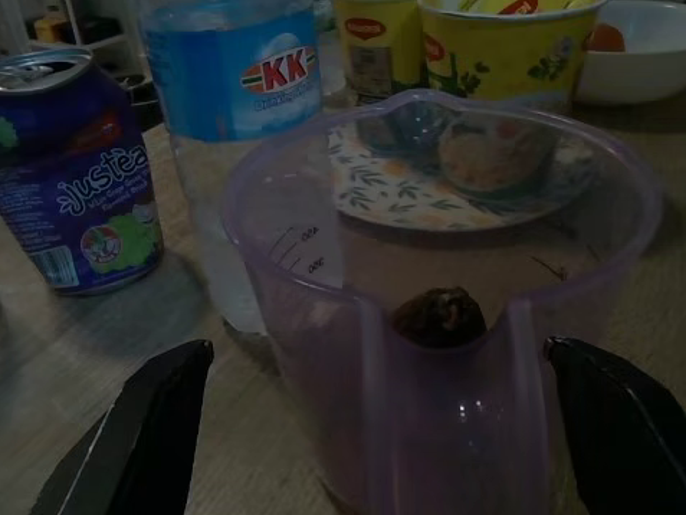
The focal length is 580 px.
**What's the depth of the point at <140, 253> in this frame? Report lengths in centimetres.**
It's about 31.7 centimetres away.

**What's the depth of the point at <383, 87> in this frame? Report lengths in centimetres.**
It's about 39.3 centimetres away.

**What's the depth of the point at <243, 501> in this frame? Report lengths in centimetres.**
It's about 18.9 centimetres away.

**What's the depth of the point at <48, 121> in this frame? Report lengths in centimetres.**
It's about 26.3 centimetres away.

